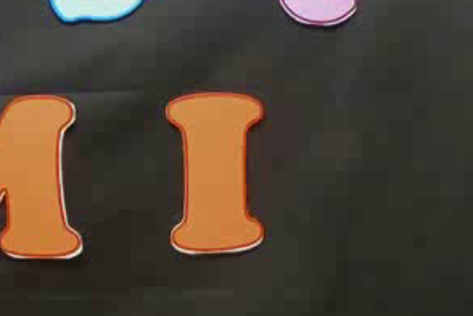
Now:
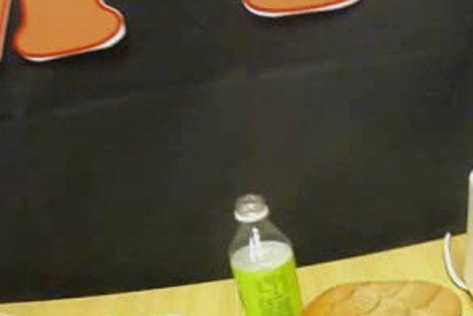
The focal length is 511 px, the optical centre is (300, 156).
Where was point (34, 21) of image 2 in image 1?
[14, 228]
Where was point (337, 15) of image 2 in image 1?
[238, 255]
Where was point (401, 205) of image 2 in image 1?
out of view
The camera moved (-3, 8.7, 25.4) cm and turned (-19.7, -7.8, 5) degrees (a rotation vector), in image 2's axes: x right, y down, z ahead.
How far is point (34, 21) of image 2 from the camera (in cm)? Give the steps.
In image 1: (14, 228)
Lens distortion: too large to triangulate
Depth: about 57.0 cm
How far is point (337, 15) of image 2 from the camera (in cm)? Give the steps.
In image 1: (238, 255)
Lens distortion: too large to triangulate
Depth: about 62.7 cm
